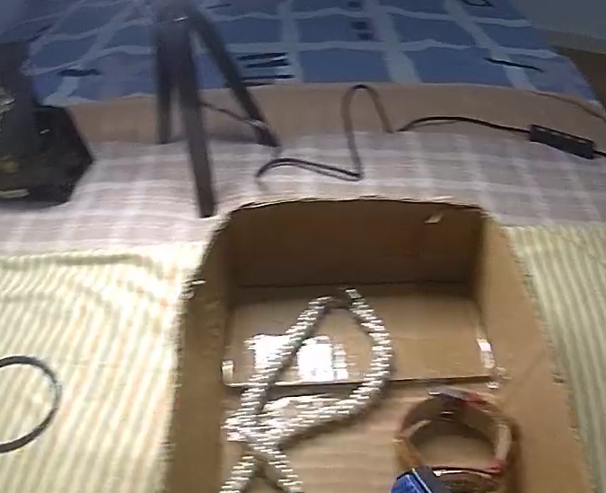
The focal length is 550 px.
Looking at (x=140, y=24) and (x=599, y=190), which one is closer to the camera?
(x=599, y=190)

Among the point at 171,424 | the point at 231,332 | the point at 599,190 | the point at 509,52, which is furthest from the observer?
the point at 509,52

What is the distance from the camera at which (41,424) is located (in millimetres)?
283

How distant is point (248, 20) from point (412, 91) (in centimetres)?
38.3

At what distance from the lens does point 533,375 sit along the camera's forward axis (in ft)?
0.850

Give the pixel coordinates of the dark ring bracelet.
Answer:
(55, 391)

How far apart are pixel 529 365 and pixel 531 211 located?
199mm

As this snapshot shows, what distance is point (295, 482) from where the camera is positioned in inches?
9.86

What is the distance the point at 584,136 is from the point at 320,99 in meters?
0.285

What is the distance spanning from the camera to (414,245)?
0.344 meters

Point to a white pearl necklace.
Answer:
(376,365)

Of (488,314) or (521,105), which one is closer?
(488,314)

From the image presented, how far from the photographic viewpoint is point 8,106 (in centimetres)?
40.7

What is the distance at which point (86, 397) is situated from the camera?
0.992 feet

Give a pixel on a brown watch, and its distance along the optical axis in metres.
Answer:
(457,445), 0.273 metres

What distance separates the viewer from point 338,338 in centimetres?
32.2

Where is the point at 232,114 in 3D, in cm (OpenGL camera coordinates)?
(-6.8, 13.6, -55.8)

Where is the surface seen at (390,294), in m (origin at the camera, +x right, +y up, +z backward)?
(0.057, -0.030, -0.349)

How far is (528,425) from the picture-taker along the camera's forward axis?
10.03 inches

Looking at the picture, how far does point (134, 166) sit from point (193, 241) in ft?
0.431
